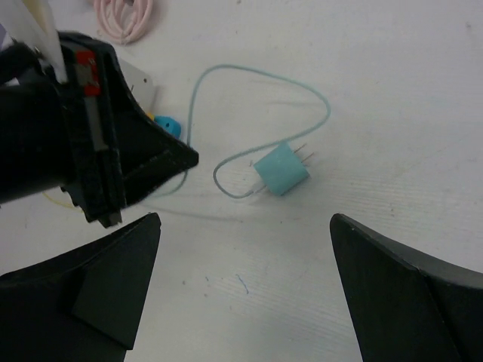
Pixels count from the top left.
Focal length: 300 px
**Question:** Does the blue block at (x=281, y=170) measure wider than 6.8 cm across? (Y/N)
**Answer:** N

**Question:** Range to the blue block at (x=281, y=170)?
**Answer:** about 0.300 m

